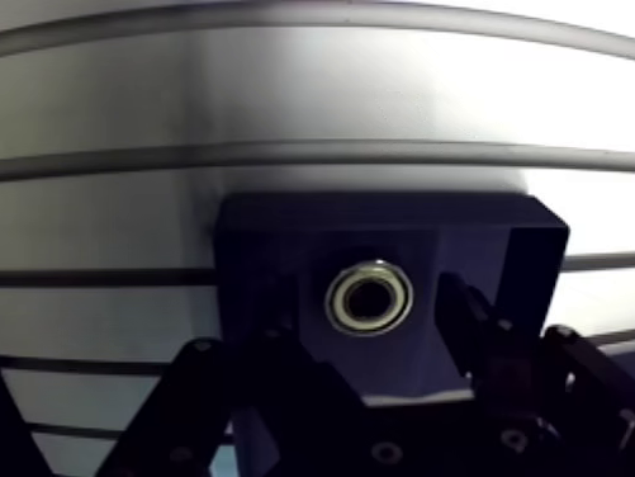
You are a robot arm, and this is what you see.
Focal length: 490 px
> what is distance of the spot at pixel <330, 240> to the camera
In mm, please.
180 millimeters
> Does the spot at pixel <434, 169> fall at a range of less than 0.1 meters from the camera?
No
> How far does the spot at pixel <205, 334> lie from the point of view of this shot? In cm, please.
20.3 centimeters
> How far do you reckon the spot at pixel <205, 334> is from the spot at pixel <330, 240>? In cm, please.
7.0 centimeters
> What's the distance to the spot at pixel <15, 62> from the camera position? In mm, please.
144 millimeters
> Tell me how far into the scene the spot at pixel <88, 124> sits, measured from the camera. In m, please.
0.158 meters
